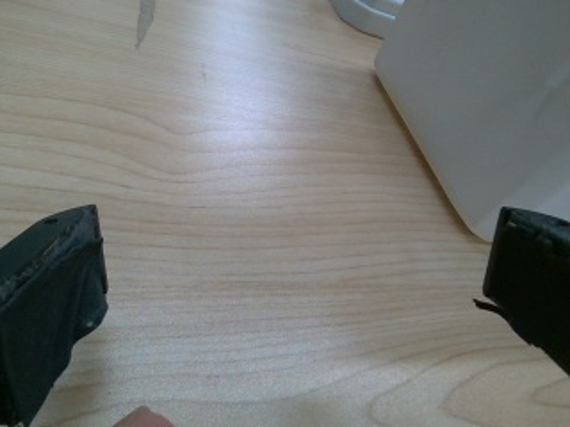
Q1. How far back from the lens is the point at (152, 22) in m? Reply in plain English.
A1. I'd estimate 0.222m.

Q2. Camera-to-point at (531, 112) range in m? Reply in plain English.
A2. Roughly 0.157m.

Q3. What is the depth value of the point at (173, 114) in m? Reply in plain English.
A3. The point at (173, 114) sits about 0.174m away.

